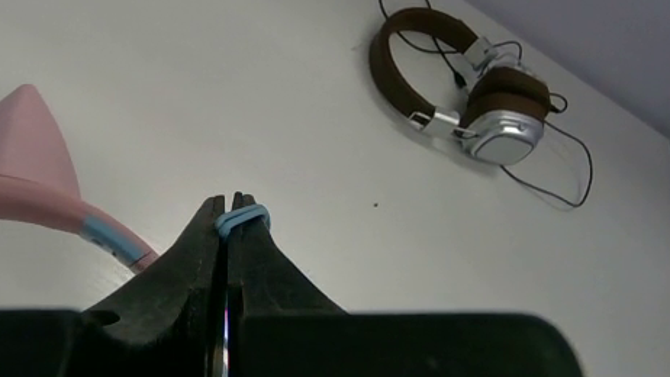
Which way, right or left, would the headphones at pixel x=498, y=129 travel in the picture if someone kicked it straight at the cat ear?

left

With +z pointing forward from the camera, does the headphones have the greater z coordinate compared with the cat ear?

yes

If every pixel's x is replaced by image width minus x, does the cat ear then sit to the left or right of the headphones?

right

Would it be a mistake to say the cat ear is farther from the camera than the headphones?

yes

